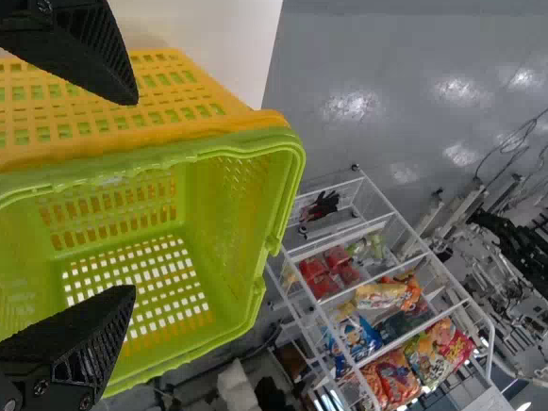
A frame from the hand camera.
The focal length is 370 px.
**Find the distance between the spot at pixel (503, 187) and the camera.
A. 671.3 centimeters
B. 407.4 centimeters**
B

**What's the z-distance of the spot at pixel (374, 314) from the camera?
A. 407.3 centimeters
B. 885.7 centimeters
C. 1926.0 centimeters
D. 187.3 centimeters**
D

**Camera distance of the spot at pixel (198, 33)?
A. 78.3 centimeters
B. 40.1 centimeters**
B

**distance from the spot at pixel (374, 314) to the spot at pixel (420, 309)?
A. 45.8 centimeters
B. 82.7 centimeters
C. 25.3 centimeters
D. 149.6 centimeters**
C

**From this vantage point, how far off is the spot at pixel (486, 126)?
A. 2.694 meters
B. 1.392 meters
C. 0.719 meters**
A

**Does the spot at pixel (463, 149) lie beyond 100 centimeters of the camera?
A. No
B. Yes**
B

